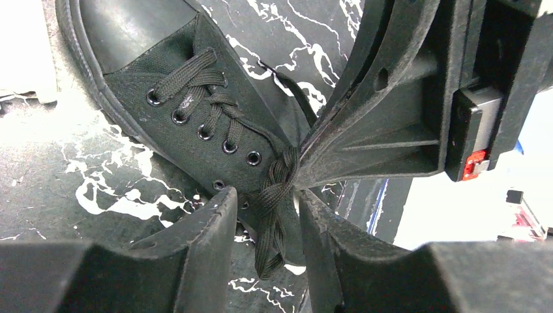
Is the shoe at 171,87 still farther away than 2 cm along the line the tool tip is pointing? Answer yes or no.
yes
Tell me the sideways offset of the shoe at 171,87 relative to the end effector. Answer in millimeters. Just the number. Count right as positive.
-50
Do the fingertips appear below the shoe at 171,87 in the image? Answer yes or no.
yes
